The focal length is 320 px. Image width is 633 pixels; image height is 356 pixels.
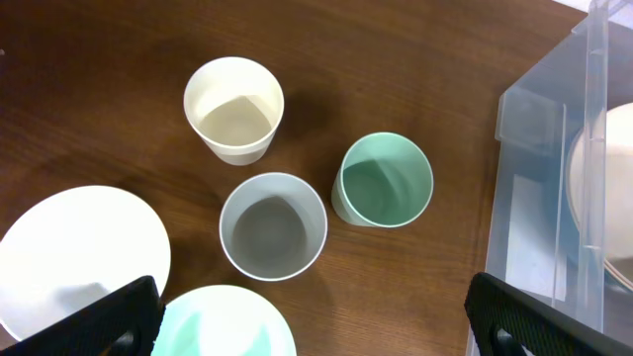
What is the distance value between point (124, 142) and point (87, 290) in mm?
136

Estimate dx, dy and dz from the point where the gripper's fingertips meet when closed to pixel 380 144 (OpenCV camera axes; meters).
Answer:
(0.055, -0.064, 0.184)

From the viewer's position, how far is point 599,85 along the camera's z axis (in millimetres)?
204

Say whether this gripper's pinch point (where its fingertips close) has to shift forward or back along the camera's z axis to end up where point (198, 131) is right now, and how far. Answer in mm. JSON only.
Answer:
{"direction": "forward", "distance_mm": 142}

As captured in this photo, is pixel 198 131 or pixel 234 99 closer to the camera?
pixel 198 131

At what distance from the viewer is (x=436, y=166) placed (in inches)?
14.18

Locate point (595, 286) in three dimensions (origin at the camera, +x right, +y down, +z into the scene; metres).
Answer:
(0.154, 0.059, 0.176)

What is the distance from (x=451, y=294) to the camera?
325mm

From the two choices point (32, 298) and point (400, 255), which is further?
point (400, 255)

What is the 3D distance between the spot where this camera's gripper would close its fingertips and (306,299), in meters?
0.221

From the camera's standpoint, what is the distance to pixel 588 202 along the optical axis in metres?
0.187

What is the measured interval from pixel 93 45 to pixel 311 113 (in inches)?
9.34

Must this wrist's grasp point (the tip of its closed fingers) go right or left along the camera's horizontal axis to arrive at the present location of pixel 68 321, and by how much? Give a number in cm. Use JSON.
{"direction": "left", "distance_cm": 5.1}

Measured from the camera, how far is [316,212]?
0.818ft

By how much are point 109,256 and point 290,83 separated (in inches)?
9.61

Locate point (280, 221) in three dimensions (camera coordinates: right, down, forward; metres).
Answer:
(-0.036, 0.040, 0.309)

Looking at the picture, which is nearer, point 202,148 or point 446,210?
point 202,148

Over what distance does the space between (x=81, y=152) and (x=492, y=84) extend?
1.527 ft

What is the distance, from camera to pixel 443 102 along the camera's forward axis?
384 millimetres

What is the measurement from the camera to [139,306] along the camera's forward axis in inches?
3.31

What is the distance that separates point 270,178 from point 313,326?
0.491 ft

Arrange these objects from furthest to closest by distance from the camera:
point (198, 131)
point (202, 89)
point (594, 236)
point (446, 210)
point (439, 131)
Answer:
point (439, 131) > point (446, 210) > point (202, 89) > point (198, 131) > point (594, 236)

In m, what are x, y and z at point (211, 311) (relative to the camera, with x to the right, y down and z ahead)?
(-0.092, 0.115, 0.277)

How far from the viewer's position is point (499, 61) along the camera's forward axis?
0.415 m

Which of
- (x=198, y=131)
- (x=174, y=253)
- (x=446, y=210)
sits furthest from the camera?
(x=446, y=210)

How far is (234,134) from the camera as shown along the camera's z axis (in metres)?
0.325

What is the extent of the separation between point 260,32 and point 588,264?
362 mm
